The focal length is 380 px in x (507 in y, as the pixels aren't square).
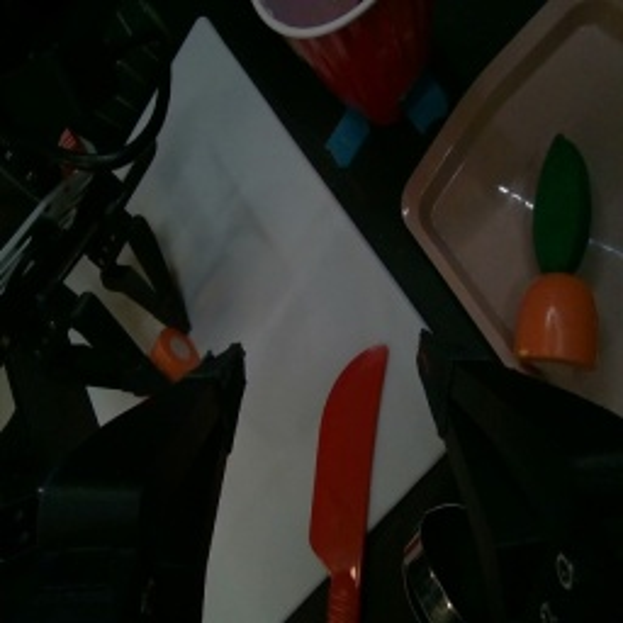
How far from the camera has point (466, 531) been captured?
9.18 inches

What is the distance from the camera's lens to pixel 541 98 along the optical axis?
0.257 m

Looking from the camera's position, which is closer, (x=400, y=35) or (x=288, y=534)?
(x=400, y=35)

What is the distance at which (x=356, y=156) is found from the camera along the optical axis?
317 mm

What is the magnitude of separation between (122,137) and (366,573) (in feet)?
1.477

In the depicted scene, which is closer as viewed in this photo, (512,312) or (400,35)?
(400,35)

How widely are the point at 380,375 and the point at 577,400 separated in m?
0.191

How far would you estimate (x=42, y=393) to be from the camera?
19.02 inches

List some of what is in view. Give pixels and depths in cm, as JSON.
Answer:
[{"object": "tray", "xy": [485, 174], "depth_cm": 26.8}, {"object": "red knife", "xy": [346, 475], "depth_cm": 28.1}]

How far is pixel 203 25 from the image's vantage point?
0.419 m

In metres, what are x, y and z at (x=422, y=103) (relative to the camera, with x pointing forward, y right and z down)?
(0.295, 0.086, -0.126)

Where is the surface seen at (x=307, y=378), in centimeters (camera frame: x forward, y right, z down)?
(31.3, -0.3, 3.6)

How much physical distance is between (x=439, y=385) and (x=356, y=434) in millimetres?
160

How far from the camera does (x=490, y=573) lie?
103mm

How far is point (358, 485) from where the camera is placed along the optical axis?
27.7 centimetres

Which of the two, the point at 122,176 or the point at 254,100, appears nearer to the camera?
the point at 254,100

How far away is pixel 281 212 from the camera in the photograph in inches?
13.53

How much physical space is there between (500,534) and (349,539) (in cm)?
19.0
